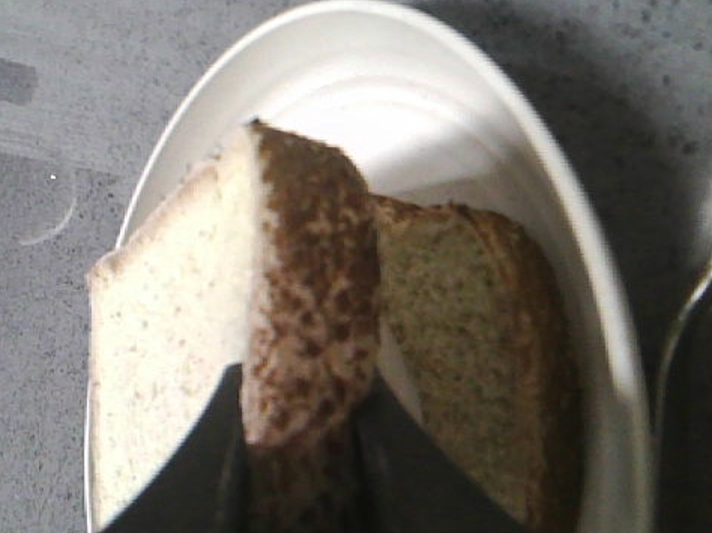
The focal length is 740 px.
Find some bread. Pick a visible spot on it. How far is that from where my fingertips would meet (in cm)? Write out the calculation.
Where the fingertips would meet: at (309, 416), depth ≈ 11.7 cm
Bread: at (470, 295), depth ≈ 12.9 cm
Ahead = object depth − fingertip depth = 12.9 − 11.7 = 1.2 cm
Right of the fingertips ≈ 2.8 cm
Down from the fingertips ≈ -1.8 cm
Distance = √(ahead² + right² + down²) = √(1.2² + 2.8² + (-1.8)²) = 3.5 cm
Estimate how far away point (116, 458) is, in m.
0.18
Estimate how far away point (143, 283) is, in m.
0.17
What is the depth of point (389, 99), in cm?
17.0
